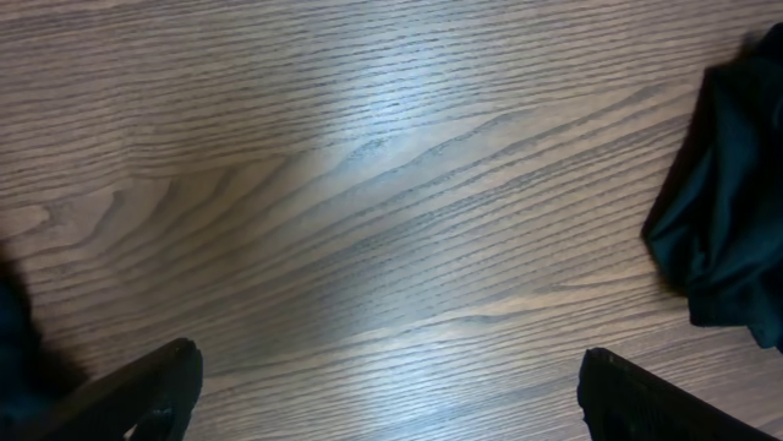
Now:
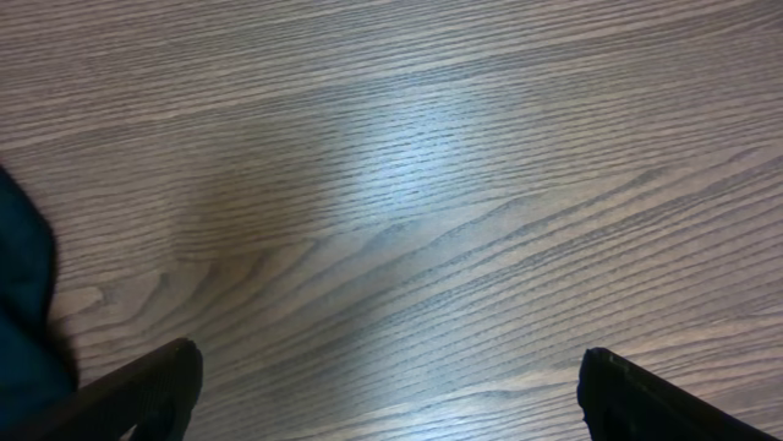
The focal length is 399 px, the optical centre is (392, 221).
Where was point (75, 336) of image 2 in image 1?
[21, 259]
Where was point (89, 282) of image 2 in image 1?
[32, 200]
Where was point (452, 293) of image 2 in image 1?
[433, 215]
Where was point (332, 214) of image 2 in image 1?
[304, 128]
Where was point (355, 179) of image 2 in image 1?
[329, 88]
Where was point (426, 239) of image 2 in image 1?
[407, 157]
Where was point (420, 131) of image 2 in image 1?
[401, 34]
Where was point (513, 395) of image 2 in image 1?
[493, 319]
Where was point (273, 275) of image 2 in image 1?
[240, 194]
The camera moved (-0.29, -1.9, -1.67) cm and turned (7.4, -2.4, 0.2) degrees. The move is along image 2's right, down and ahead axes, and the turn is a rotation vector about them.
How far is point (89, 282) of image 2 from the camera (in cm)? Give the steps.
In image 1: (32, 200)
Lens distortion: small
Without the rotation = (32, 200) rotated by (-7.4, 2.4, -0.2) degrees = (61, 253)
Shift in y = 253 − 282 = -29 px
Pixels from centre = 253 − 221 = 32 px
Depth = (focal length × move down − pixels from centre × move ahead) / shift = (399 × (-1.9) − 32 × (-1.67)) / (-29) = (-758.1 − (-53.44)) / (-29) = -704.66 / (-29) = 24.3 cm
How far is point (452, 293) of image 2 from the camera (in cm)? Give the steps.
In image 1: (433, 215)
Lens distortion: small
Without the rotation = (433, 215) rotated by (-7.4, 2.4, -0.2) degrees = (450, 267)
Shift in y = 267 − 293 = -26 px
Pixels from centre = 267 − 221 = 46 px
Depth = (focal length × move down − pixels from centre × move ahead) / shift = (399 × (-1.9) − 46 × (-1.67)) / (-26) = (-758.1 − (-76.82)) / (-26) = -681.28 / (-26) = 26.2 cm
